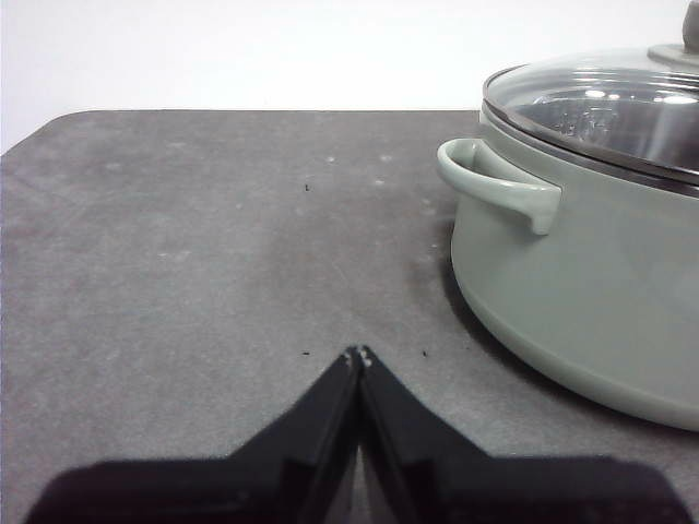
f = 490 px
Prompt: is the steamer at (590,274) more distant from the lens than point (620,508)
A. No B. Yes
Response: B. Yes

